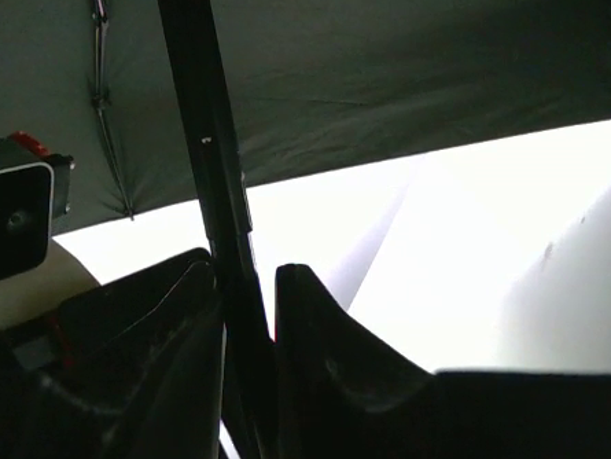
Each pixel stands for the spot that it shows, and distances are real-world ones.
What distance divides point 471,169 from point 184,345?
609 millimetres

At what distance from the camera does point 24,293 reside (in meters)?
0.192

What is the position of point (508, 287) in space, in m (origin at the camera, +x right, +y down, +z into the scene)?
(0.171, 0.049, 0.516)

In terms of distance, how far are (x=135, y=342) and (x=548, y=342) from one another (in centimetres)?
41.8

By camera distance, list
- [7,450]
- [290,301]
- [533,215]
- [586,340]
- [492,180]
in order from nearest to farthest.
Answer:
1. [7,450]
2. [290,301]
3. [586,340]
4. [533,215]
5. [492,180]

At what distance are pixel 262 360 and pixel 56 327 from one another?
9.9 cm

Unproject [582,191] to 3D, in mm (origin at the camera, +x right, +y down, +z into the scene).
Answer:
(227, -32, 501)

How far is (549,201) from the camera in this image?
529mm

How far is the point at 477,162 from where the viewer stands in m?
0.656

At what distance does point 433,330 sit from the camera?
0.574 m

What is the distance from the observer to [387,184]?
2.617 feet

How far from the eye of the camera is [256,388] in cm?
12.2

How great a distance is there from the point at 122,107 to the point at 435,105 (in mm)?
234

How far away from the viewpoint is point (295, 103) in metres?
0.436

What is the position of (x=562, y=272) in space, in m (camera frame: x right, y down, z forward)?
(0.198, 0.033, 0.475)

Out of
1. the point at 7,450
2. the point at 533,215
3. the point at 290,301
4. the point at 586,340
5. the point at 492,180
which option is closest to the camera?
the point at 7,450

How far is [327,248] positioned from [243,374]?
65.1 centimetres

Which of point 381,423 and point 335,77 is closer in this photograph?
point 381,423

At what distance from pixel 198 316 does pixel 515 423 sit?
0.077 m

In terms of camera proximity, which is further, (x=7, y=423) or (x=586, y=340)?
(x=586, y=340)

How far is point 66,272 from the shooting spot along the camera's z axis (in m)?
0.205

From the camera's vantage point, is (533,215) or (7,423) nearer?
(7,423)

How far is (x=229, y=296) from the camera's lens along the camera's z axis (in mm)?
118
